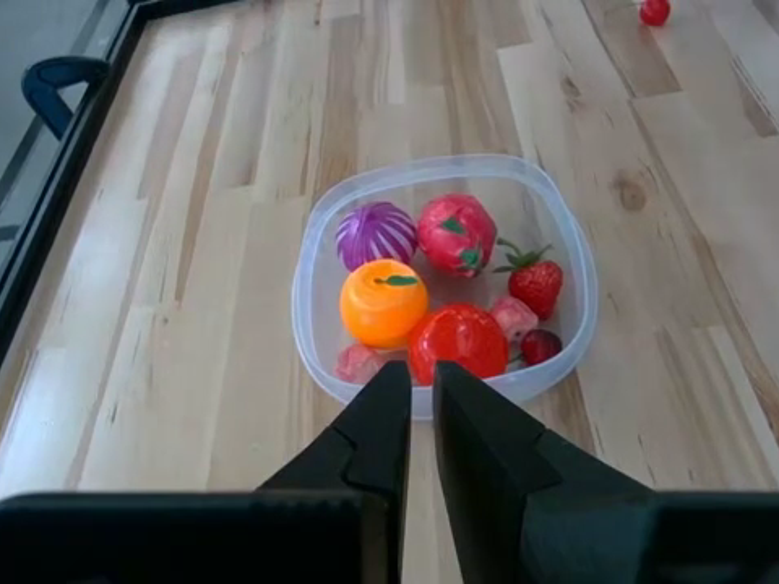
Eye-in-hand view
Trimming the image from the top edge downward, which of the produce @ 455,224 or the red tomato @ 455,334 stays visible longer? Answer in JSON.

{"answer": "the red tomato"}

If the left and right halves of the photo were swapped, would the strawberry @ 542,343 end up in the right half? Answer in JSON.

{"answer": "no"}

Would someone who claims the strawberry @ 542,343 lies right of the image centre be mistaken? Answer in JSON.

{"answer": "no"}

